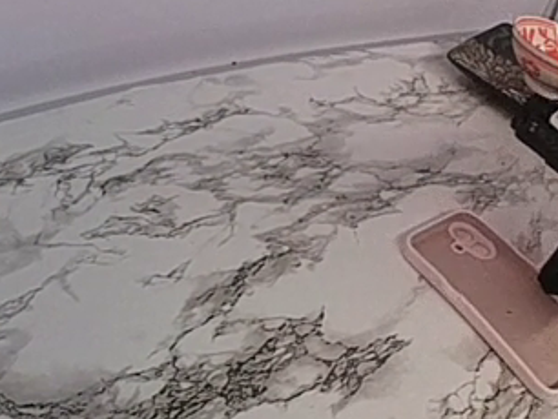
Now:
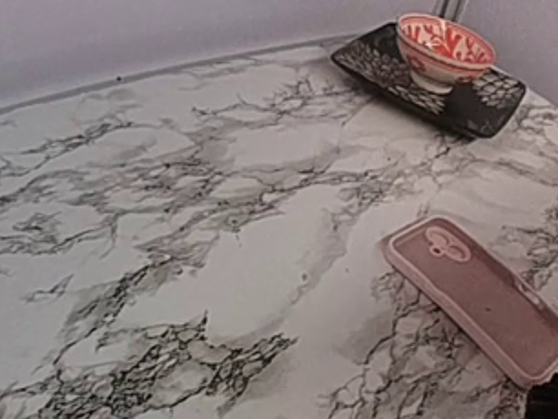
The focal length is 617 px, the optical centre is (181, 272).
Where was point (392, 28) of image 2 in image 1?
[507, 29]
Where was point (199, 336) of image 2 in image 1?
[316, 331]
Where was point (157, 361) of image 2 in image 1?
[273, 354]
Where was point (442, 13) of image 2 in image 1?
[553, 15]
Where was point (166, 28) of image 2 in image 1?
[284, 15]
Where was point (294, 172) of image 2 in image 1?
[411, 170]
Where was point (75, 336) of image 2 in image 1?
[192, 323]
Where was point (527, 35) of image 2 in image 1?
out of view
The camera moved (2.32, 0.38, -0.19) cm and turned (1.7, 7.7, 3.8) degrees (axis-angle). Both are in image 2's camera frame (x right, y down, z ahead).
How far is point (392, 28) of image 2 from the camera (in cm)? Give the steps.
Same point in image 1: (507, 29)
Lens distortion: too large to triangulate
Depth ≈ 67.1 cm
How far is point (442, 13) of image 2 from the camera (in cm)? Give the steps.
Same point in image 1: (553, 15)
Lens distortion: too large to triangulate
Depth ≈ 82.3 cm
